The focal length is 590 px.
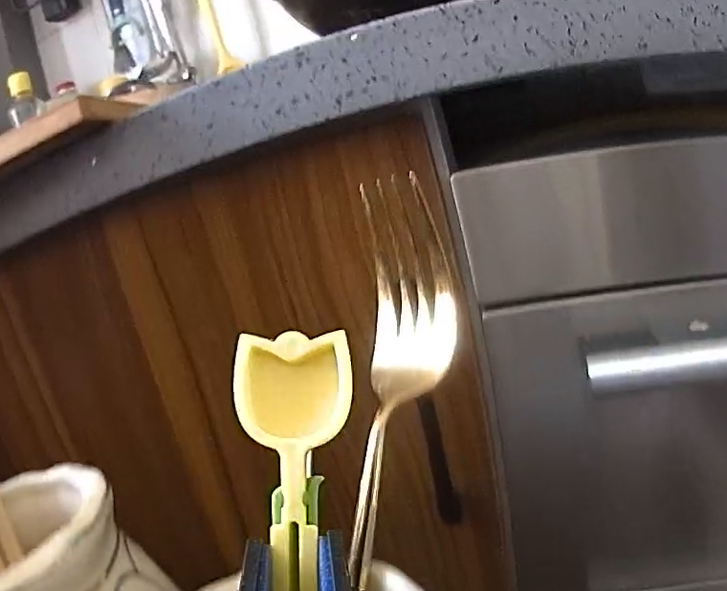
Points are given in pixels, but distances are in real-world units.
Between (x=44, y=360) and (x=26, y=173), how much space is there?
0.152m

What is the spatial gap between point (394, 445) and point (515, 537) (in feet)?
0.337

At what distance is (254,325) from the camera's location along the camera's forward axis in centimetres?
35.7

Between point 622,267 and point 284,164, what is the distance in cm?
19.3

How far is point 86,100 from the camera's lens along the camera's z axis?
0.960 feet

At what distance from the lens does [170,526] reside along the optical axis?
418 mm

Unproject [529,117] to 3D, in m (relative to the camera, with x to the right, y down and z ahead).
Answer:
(0.095, -0.104, 0.317)

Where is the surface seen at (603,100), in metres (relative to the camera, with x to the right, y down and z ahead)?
(0.142, -0.120, 0.318)

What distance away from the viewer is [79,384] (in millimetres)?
403

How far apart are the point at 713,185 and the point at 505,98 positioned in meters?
0.123

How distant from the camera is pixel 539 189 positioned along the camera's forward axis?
11.84 inches

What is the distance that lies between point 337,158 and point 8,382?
0.328m

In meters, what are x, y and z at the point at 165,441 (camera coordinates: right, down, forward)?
(-0.142, 0.102, 0.397)

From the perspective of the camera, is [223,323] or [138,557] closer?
[138,557]

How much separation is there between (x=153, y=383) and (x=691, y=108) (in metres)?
0.400

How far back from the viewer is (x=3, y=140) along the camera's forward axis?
0.971ft

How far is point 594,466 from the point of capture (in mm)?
327

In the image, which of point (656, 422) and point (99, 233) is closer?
point (656, 422)

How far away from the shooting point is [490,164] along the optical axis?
12.05 inches

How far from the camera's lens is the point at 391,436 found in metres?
0.354

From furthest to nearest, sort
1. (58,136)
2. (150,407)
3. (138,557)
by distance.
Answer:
(150,407) > (58,136) > (138,557)

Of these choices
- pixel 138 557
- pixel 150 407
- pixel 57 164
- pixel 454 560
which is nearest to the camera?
pixel 138 557

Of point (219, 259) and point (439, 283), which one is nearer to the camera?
point (439, 283)
